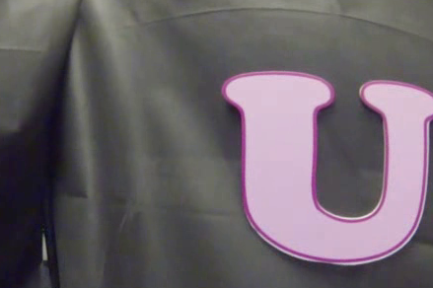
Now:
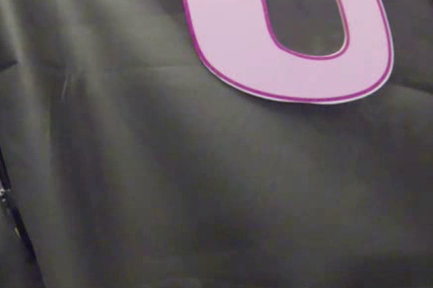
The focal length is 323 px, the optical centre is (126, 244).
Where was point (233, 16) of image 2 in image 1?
[278, 168]
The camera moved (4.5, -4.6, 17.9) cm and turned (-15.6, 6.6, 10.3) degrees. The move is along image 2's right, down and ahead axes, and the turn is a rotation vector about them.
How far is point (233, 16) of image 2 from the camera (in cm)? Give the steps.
In image 1: (278, 168)
Lens distortion: too large to triangulate
Estimated depth ≈ 17.7 cm
